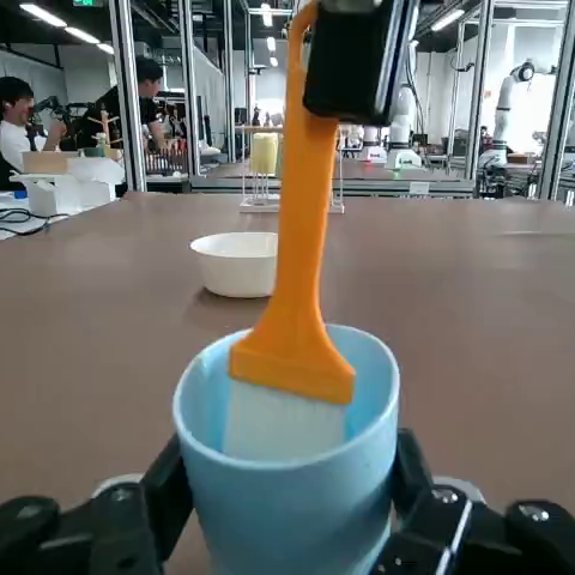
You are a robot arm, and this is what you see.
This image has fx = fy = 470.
In the gripper frame, the vertical correction needed to align with the orange brush at (296, 277) is 0.059 m up.
The camera sees the cup at (289, 468) at a depth of 0.101 m.
